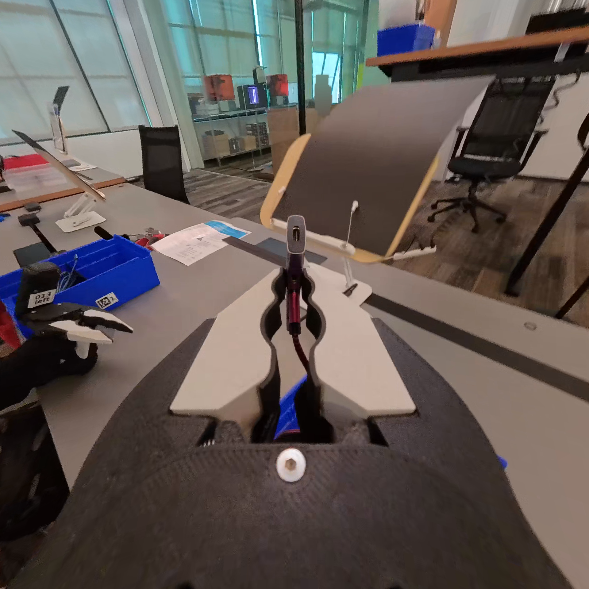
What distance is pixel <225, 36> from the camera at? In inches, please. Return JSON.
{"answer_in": 184.8}

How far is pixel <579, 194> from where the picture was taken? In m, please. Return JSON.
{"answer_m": 2.852}

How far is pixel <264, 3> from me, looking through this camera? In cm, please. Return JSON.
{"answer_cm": 485.5}

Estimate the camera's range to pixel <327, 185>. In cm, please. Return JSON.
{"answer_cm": 51.4}

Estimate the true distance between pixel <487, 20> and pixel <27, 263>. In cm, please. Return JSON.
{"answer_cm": 428.4}

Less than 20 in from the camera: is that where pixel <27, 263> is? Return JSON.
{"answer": false}

